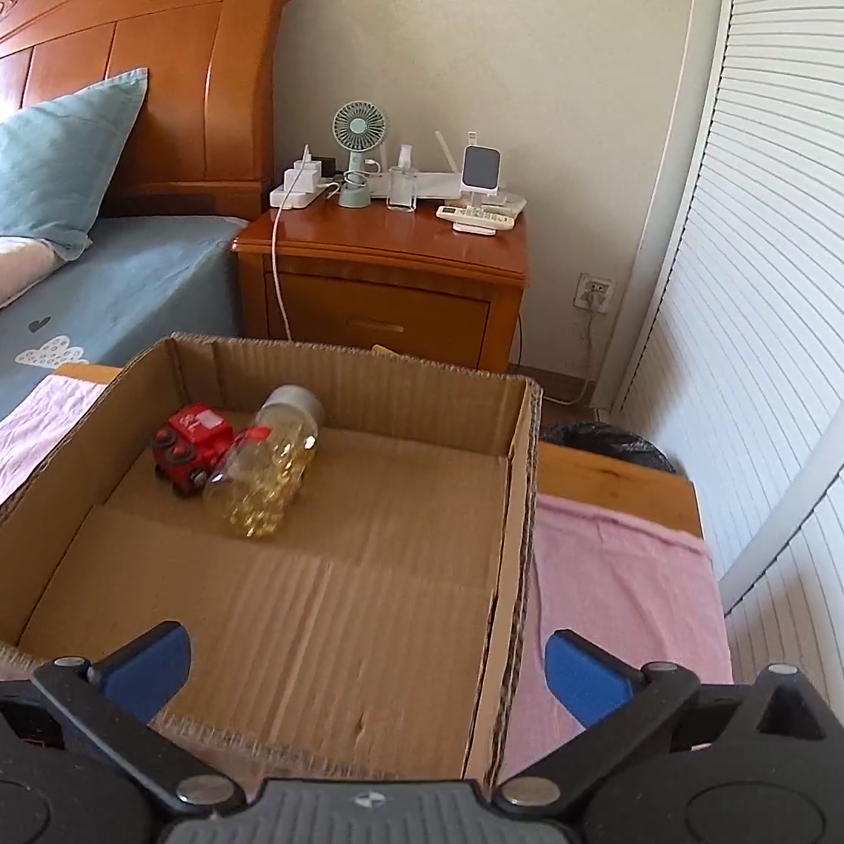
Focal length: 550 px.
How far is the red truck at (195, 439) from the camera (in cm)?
34.3
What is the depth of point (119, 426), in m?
0.32
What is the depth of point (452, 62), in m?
0.84
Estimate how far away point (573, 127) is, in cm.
88.4
